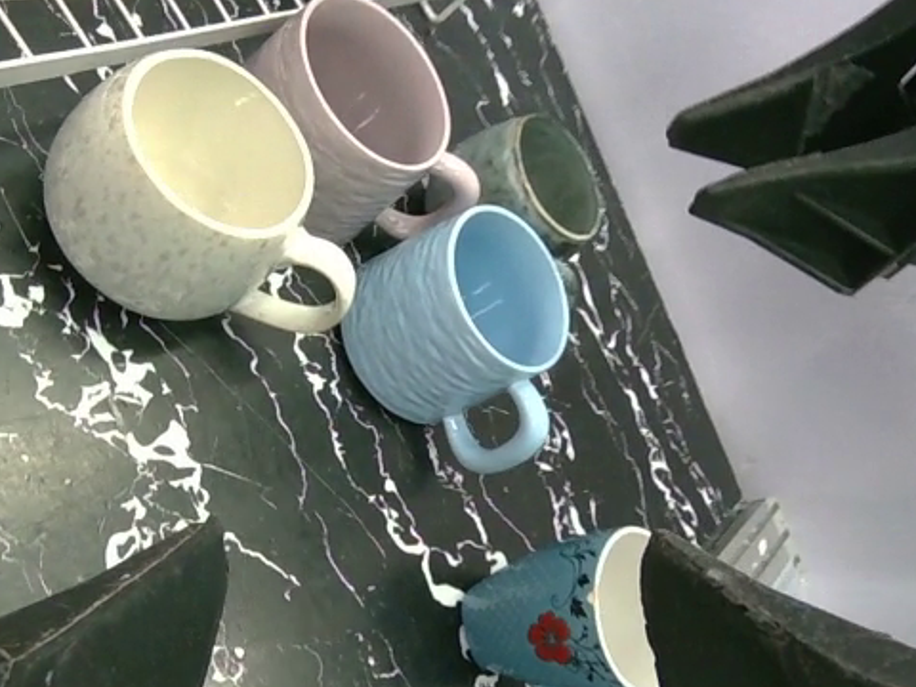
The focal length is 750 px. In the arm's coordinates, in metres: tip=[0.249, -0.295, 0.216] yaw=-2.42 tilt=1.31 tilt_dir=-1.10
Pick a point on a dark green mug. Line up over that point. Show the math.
Dark green mug: at (552, 174)
Going straight down, the gripper lands at: (79, 617)
Offset right in the picture ≈ 0.201 m
Offset up in the picture ≈ 0.272 m
Picture right, in the arm's axes = (cos(yaw), sin(yaw)) = (cos(-2.42), sin(-2.42)) = (-0.751, -0.661)
Picture up, in the arm's axes = (-sin(yaw), cos(yaw)) = (0.661, -0.751)
Move = offset right × picture right + offset up × picture up = 0.201 × (-0.751, -0.661) + 0.272 × (0.661, -0.751) = (0.029, -0.337) m
Target = tip + move = (0.249, -0.295) + (0.029, -0.337) = (0.278, -0.632) m
Distance to move = √(0.029² + (-0.337)²) = 0.338 m
Lined up before the move (within 0.02 m)? 0.338 ≥ 0.02, so no
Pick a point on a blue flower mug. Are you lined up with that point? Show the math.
Blue flower mug: at (565, 634)
Going straight down, the gripper lands at: (79, 617)
Offset right in the picture ≈ 0.190 m
Offset up in the picture ≈ 0.002 m
Picture right, in the arm's axes = (cos(yaw), sin(yaw)) = (cos(-2.42), sin(-2.42)) = (-0.751, -0.661)
Picture up, in the arm's axes = (-sin(yaw), cos(yaw)) = (0.661, -0.751)
Move = offset right × picture right + offset up × picture up = 0.190 × (-0.751, -0.661) + 0.002 × (0.661, -0.751) = (-0.141, -0.127) m
Target = tip + move = (0.249, -0.295) + (-0.141, -0.127) = (0.108, -0.422) m
Distance to move = √((-0.141)² + (-0.127)²) = 0.190 m
Lined up (within 0.02 m)? 0.190 ≥ 0.02, so no
